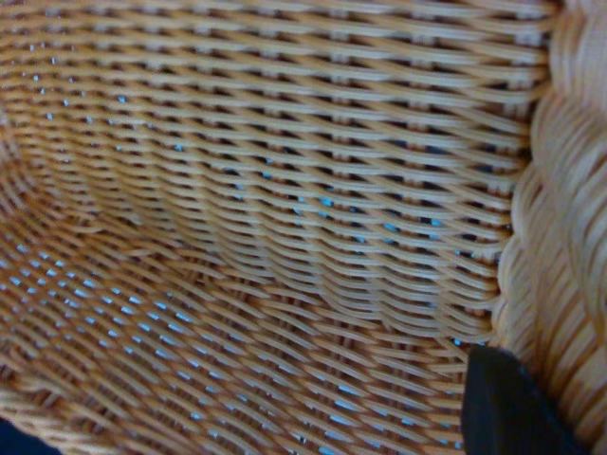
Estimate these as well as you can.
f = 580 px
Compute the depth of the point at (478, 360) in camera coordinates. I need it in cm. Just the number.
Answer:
11.6
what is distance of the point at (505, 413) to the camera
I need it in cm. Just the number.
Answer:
9.7
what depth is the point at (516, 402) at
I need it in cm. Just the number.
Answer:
9.9
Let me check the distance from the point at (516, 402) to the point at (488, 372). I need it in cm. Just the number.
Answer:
1.1
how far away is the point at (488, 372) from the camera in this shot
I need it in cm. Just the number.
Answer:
11.0
